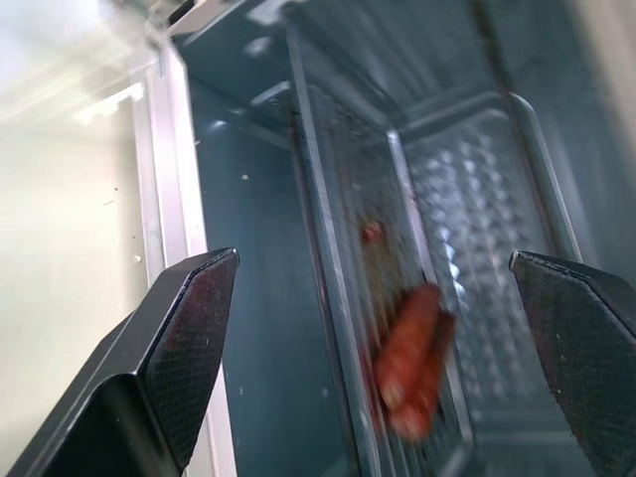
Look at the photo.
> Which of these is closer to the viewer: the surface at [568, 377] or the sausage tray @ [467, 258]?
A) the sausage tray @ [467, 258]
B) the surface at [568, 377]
B
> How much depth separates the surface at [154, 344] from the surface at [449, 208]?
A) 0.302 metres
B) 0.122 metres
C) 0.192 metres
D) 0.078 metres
A
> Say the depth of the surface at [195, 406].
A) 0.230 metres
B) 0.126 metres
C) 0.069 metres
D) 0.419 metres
C
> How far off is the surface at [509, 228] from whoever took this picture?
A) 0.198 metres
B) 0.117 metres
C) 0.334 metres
C
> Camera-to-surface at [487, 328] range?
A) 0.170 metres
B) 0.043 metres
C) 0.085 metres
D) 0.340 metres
D
